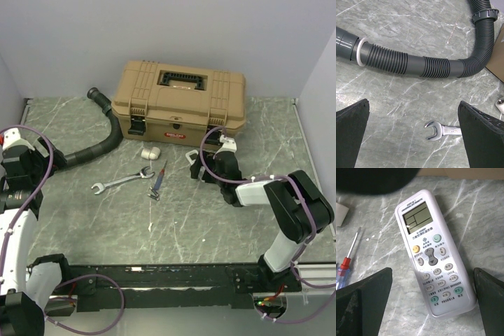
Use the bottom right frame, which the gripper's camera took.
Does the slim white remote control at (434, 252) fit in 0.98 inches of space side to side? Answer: No
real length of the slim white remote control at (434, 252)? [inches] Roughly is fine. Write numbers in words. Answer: Five inches
